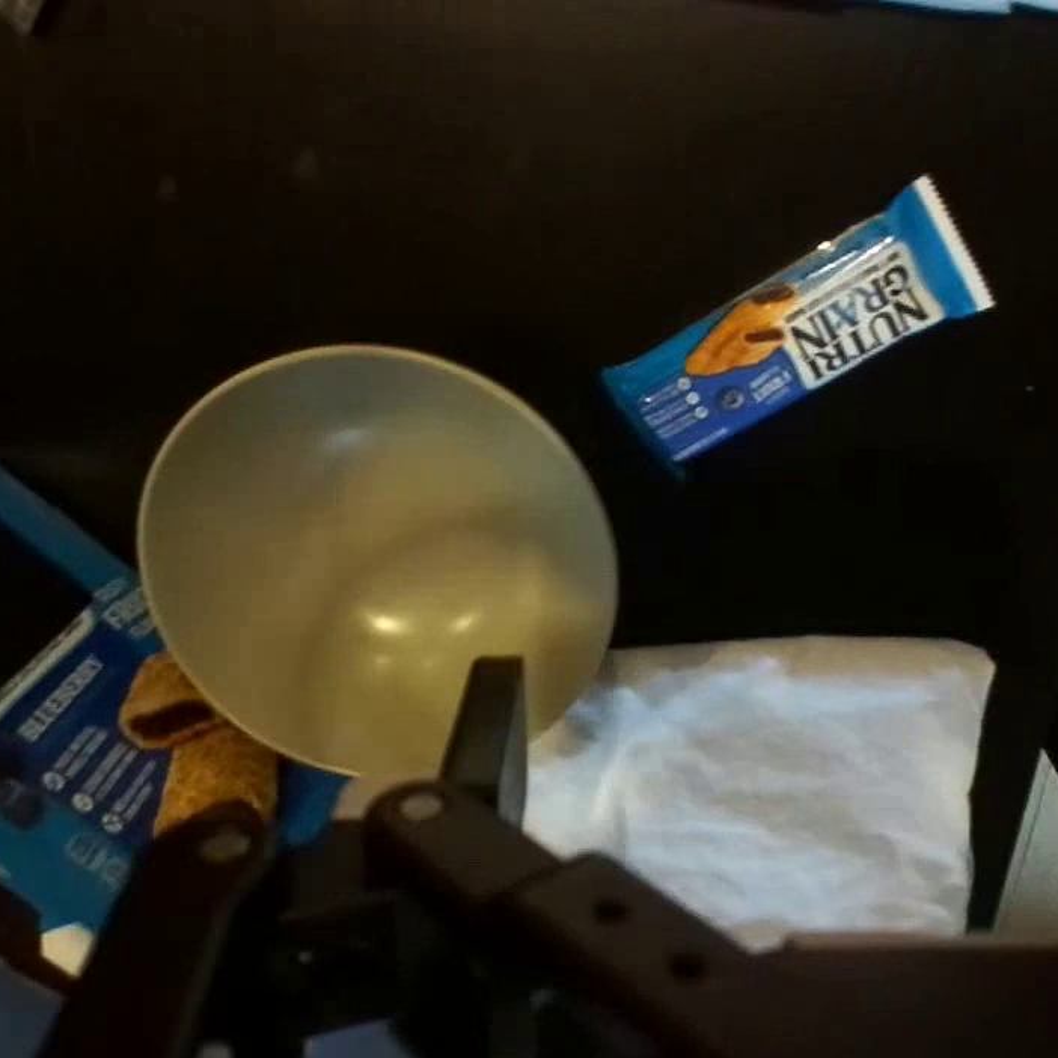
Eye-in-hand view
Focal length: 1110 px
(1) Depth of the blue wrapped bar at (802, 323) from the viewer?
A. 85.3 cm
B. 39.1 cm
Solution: B
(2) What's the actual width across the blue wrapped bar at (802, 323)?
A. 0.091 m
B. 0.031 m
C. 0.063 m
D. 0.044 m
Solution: D
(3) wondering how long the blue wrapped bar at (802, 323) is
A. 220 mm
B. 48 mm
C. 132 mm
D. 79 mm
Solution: C
